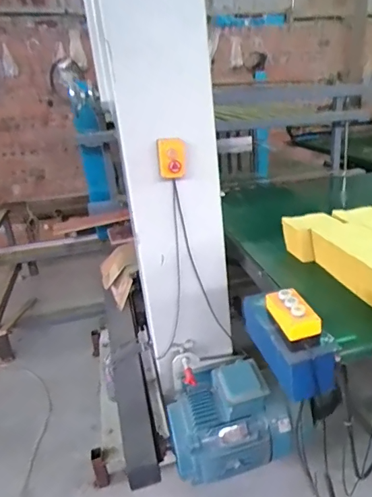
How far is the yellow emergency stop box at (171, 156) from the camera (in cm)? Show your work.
Edge pixels: (171, 137), (171, 180)
Actual span ≈ 13.1 cm
Span in pixels = 180 − 137 = 43 px
Focal length ≈ 420 px
Depth = focal length × actual span / span in pixels = 420 × 13.1 / 43 = 128.0 cm
